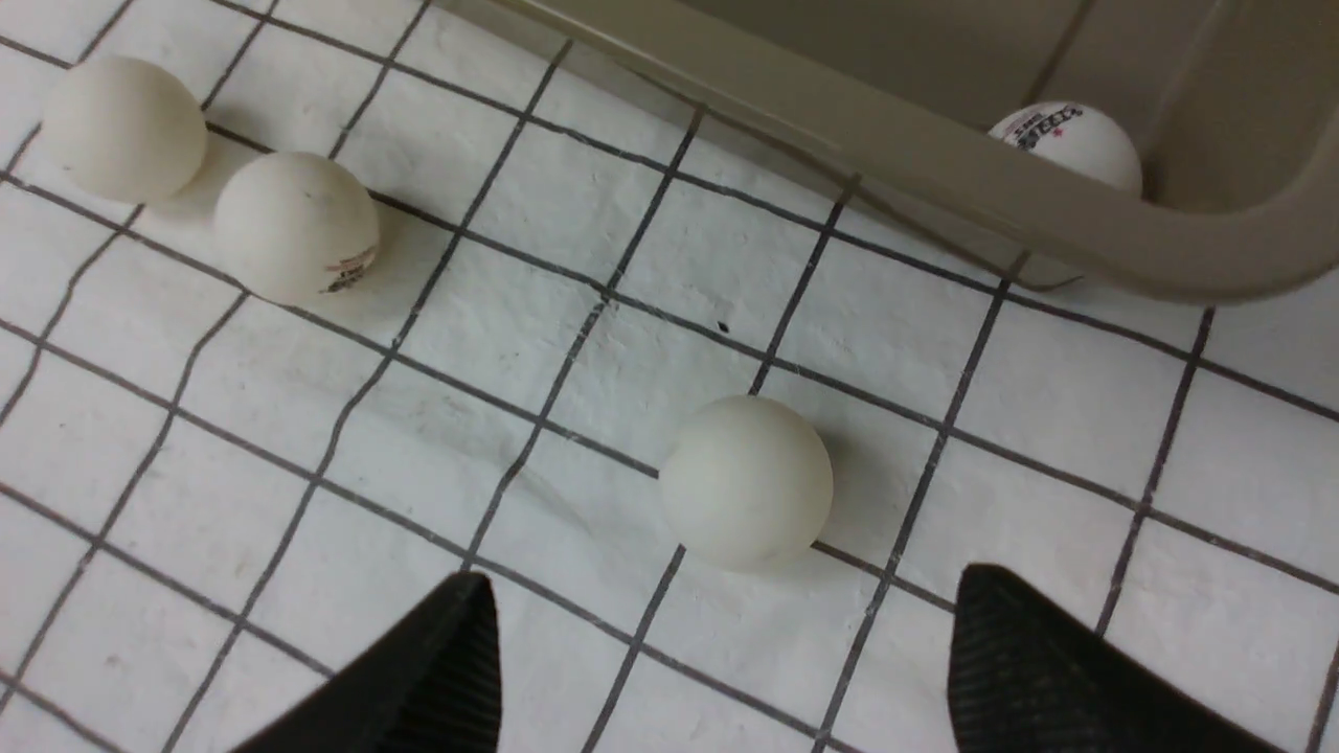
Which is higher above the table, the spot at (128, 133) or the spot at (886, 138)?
spot at (886, 138)
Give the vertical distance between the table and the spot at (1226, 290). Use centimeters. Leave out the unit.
8.8
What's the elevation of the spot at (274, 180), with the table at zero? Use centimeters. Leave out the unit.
3.5
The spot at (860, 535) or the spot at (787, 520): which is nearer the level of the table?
spot at (860, 535)
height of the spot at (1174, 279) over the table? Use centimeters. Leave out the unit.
8.8
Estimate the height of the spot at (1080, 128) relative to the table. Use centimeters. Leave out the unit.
4.1
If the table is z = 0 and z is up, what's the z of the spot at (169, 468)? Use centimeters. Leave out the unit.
0.0
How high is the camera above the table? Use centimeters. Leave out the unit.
23.5
